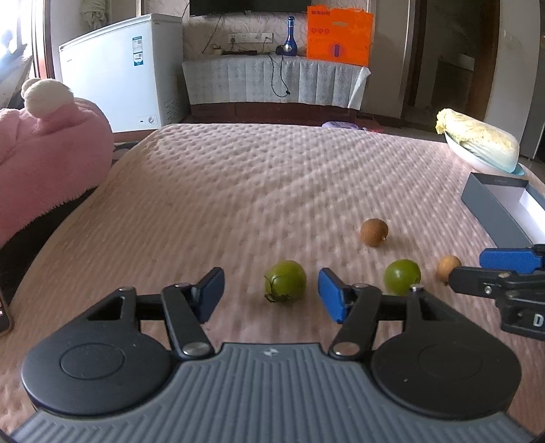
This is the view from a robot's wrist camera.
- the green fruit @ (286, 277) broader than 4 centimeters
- No
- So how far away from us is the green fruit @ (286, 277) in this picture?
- Approx. 15.9 centimeters
